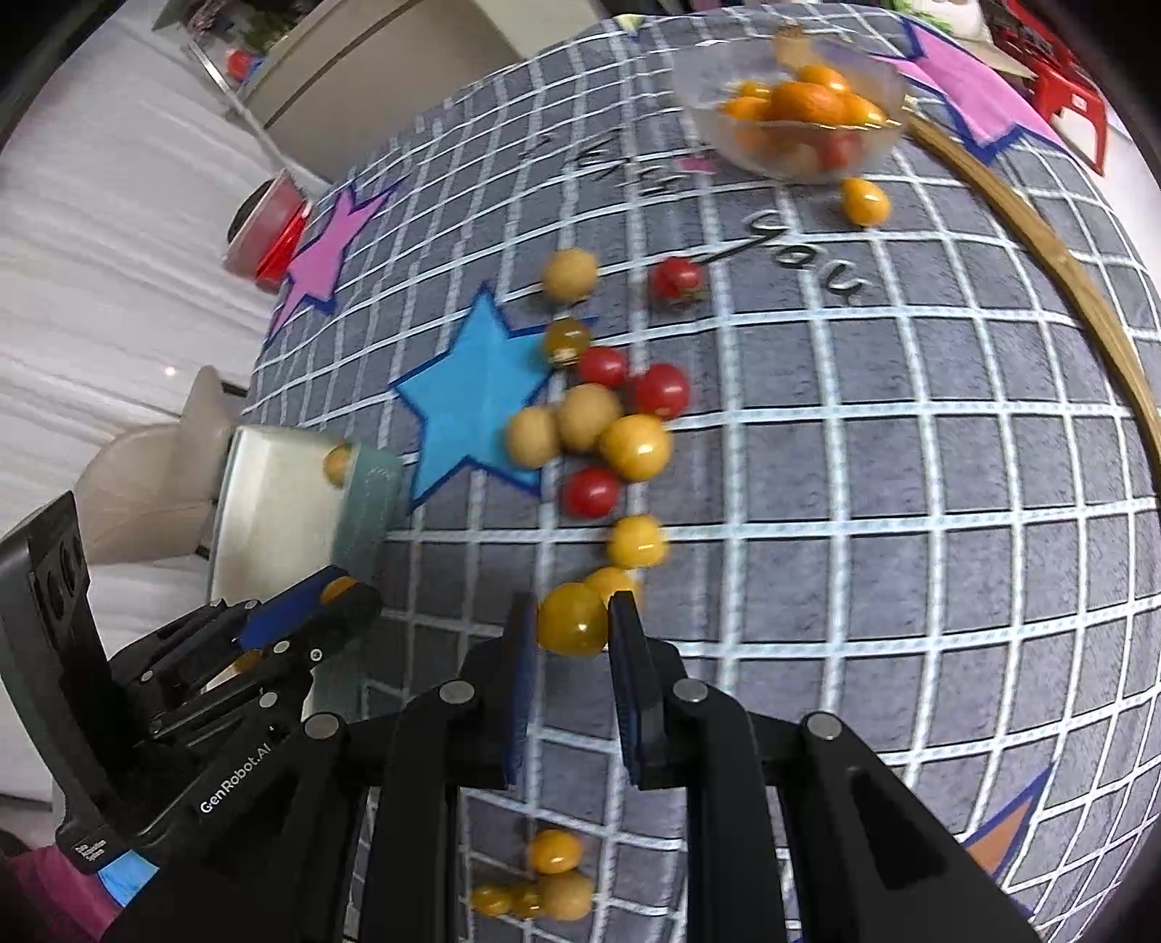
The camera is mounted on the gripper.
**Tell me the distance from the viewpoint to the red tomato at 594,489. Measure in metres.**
0.166 metres

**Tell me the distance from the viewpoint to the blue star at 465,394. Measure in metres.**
0.225 metres

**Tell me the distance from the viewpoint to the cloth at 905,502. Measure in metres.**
0.125 metres

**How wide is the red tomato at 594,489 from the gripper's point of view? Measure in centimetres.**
2.2 centimetres

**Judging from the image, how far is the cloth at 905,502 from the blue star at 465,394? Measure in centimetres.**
20.7 centimetres

